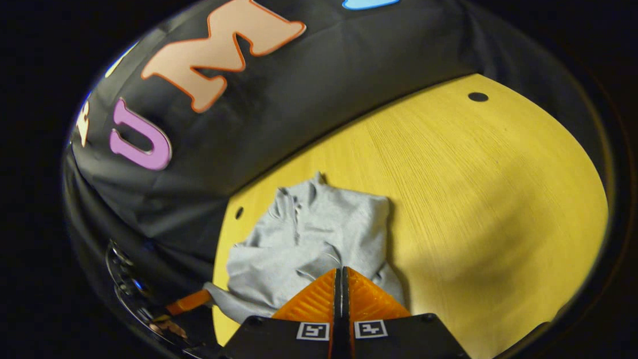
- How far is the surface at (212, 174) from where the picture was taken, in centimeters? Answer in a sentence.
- The camera sees the surface at (212, 174) at a depth of 53.4cm.
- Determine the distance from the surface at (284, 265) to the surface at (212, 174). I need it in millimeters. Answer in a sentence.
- The distance from the surface at (284, 265) to the surface at (212, 174) is 408mm.
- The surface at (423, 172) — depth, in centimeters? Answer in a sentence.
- The surface at (423, 172) is at a depth of 28.9cm.
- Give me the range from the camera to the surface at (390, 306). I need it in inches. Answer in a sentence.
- The surface at (390, 306) appears at a camera distance of 2.9in.
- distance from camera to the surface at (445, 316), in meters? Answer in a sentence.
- The distance from the camera to the surface at (445, 316) is 0.128m.
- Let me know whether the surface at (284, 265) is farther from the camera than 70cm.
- No.
